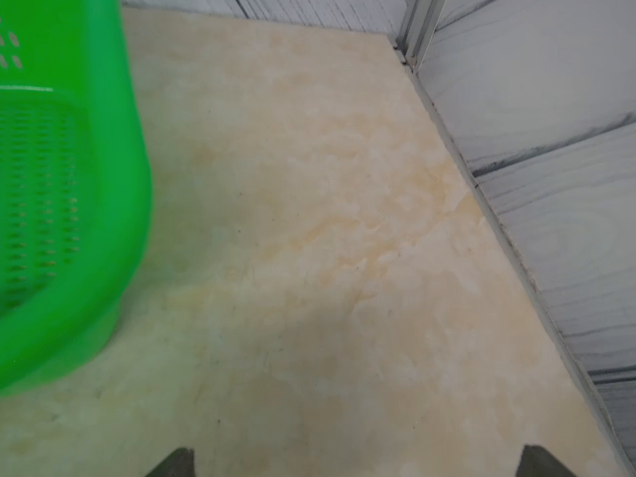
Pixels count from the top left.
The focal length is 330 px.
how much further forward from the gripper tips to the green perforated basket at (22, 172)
approx. 13.1 centimetres
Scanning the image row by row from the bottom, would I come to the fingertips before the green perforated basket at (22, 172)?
yes
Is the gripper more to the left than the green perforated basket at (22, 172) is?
no
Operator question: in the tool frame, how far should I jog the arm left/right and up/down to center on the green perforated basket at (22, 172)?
left by 19.8 centimetres, up by 4.7 centimetres
